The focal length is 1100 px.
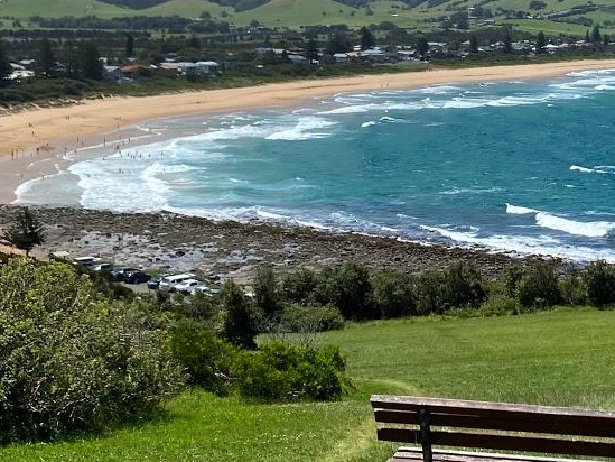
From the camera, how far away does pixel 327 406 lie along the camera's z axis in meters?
18.2

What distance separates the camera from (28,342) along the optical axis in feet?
49.5

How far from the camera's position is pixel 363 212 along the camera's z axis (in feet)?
217

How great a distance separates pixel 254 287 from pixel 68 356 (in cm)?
3176

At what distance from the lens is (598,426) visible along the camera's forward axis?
23.0 feet

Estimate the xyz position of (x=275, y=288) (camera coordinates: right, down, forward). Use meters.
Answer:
(-1.22, 2.35, 46.02)

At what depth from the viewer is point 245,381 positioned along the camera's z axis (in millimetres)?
20193

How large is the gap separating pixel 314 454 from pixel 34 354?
13.8 feet

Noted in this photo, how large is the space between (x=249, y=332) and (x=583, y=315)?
43.0 ft

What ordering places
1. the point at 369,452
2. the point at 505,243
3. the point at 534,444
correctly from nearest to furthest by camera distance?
the point at 534,444, the point at 369,452, the point at 505,243

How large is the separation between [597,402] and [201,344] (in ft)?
25.1

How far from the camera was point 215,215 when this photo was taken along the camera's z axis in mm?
66120

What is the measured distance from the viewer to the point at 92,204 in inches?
2787

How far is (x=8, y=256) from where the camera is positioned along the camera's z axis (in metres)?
21.5

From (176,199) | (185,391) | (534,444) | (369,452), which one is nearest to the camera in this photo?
(534,444)

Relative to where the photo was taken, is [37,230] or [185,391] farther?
[37,230]

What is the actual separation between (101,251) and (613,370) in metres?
39.1

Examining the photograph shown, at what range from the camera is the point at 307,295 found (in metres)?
45.5

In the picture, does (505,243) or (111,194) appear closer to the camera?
(505,243)

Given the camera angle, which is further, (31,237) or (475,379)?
(31,237)

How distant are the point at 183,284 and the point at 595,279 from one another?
19.0m

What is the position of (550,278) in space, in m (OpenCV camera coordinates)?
(9.70, 1.94, 43.35)

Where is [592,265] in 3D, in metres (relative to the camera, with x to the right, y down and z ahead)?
(11.66, 1.44, 44.25)
